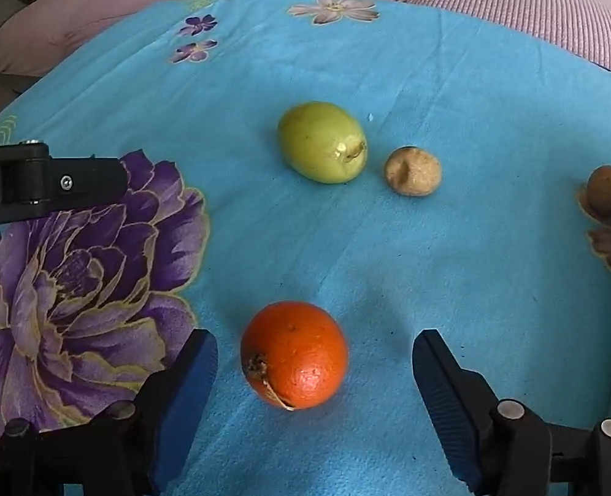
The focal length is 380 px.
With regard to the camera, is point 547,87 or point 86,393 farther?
point 547,87

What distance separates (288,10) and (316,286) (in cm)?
29.5

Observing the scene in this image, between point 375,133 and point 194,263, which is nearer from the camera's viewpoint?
point 194,263

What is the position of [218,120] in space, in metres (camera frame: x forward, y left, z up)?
(0.218, 0.054, 0.078)

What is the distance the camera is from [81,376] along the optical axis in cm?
13.2

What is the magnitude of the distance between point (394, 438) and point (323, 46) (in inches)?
10.51

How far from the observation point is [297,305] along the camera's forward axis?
4.69 inches

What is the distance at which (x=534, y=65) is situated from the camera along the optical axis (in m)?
0.227

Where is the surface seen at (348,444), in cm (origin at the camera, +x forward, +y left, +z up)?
(11.2, -1.4, -6.5)

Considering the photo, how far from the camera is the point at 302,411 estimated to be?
0.396 ft

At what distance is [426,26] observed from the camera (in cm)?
27.1

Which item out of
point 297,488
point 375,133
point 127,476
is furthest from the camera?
point 375,133

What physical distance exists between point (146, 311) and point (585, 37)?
46.0 cm

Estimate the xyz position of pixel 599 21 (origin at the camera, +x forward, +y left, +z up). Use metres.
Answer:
(0.286, -0.356, 0.272)

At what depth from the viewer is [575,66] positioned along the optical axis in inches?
8.93

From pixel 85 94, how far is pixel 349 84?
0.741 feet

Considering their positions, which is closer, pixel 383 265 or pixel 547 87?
pixel 383 265

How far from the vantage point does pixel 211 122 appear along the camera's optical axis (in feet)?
0.716

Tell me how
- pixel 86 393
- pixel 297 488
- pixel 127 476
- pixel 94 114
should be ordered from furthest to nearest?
pixel 94 114 > pixel 86 393 > pixel 297 488 > pixel 127 476

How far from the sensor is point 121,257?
0.164 metres

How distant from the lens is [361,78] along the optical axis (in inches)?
9.07

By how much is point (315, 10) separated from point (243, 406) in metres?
0.337

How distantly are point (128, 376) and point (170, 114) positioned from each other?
17.2 cm
